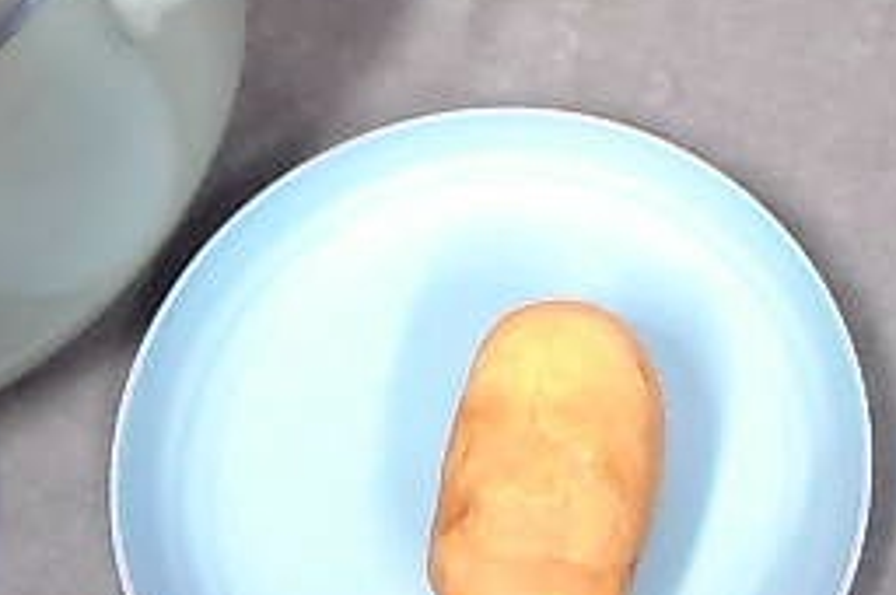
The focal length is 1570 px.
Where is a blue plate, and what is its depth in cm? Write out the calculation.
Pixel: (288, 407)
Edges: (113, 476), (869, 476)
Size in the image = 869 - 113 = 756 px
Physical size ≈ 19.8 cm
Depth = focal length * physical size / size in the image = 1570 * 19.8 / 756 = 41.1 cm
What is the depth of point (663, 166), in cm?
45.5
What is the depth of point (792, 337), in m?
0.438
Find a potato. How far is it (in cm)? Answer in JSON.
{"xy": [551, 474], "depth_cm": 37.5}
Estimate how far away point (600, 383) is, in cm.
38.6
